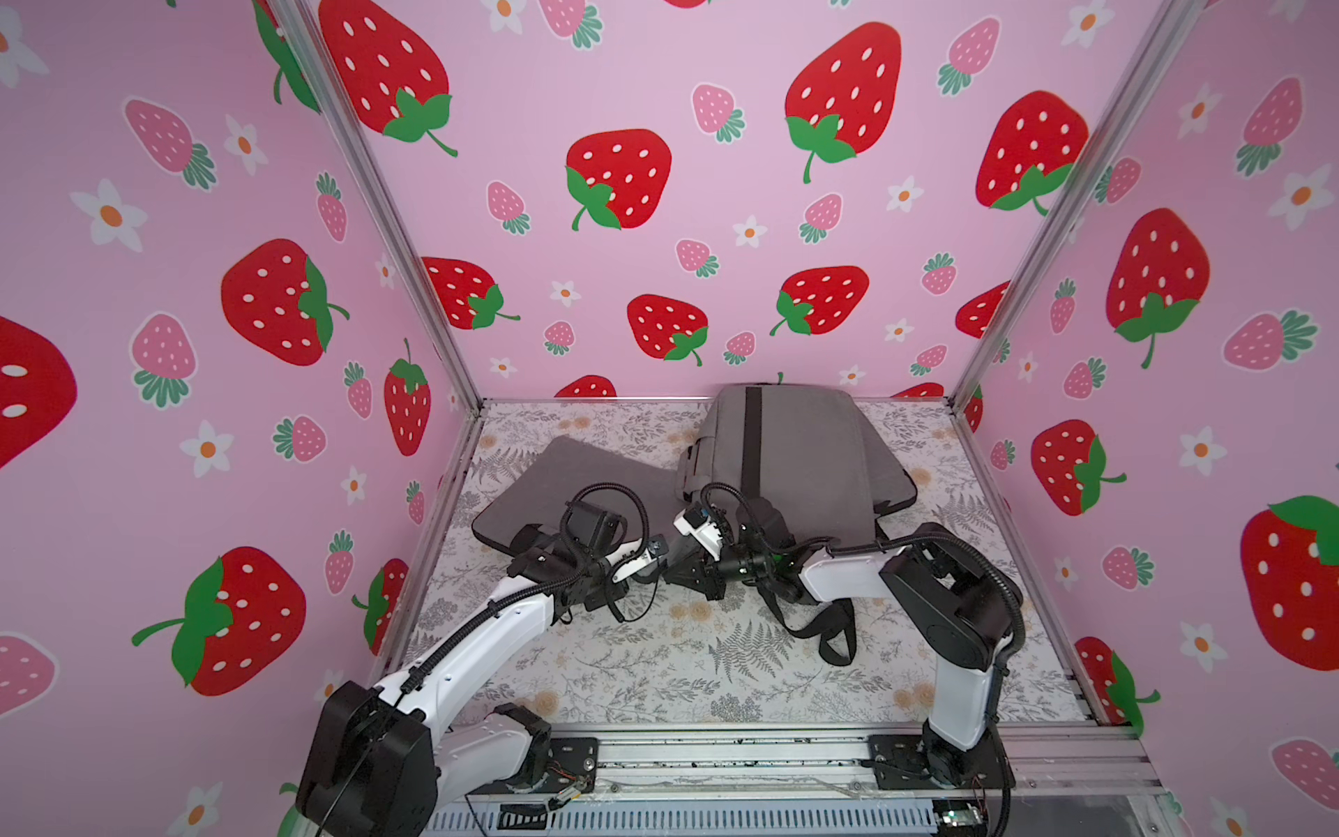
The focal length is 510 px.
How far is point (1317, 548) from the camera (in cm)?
55.0
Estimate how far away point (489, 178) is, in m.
0.884
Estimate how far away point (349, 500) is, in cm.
82.5
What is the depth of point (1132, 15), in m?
0.713
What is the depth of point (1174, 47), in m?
0.715
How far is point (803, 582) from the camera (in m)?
0.701
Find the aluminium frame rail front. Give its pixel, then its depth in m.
(812, 779), 0.744 m
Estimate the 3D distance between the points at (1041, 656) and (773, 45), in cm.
105.9
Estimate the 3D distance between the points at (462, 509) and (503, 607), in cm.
58.3
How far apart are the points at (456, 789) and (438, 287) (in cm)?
88.6
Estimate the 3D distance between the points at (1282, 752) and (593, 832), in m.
0.847
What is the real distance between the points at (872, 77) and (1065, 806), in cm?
111.8
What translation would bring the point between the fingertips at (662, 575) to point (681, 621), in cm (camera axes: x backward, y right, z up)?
-4.0, 3.2, -9.1
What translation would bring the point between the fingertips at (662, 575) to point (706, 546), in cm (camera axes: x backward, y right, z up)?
5.5, 7.2, 6.0
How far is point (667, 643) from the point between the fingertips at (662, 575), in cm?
12.2
